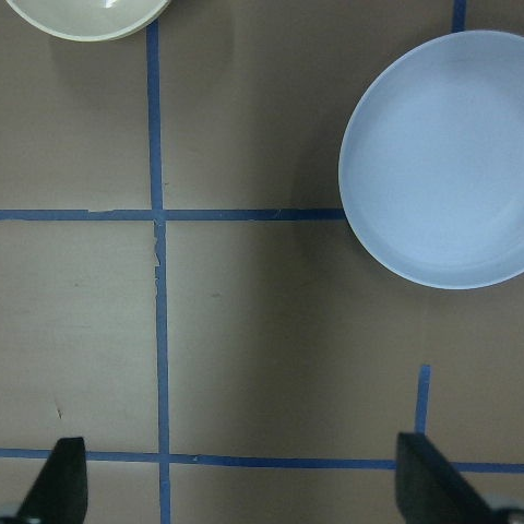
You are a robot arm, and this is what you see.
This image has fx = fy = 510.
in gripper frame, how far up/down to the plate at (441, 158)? up 115mm
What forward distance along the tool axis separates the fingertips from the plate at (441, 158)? 279mm
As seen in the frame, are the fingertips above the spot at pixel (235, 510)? yes
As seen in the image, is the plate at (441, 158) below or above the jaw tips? above
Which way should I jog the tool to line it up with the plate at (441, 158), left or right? right
